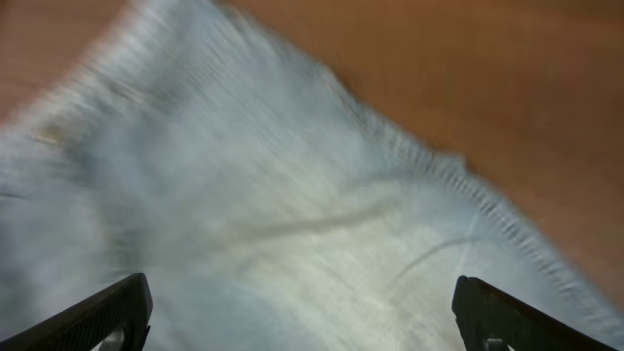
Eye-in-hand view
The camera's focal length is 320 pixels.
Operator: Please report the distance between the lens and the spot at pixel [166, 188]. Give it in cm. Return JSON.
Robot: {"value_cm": 26.2}
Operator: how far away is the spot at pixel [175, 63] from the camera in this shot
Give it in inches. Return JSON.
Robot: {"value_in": 11.0}
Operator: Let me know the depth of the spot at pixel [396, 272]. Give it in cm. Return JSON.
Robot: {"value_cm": 22.4}
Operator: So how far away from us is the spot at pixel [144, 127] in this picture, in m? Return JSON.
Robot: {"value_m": 0.274}
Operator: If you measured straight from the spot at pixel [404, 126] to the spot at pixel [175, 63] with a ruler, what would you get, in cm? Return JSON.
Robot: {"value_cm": 20.4}
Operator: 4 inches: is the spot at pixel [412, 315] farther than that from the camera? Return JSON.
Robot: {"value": true}
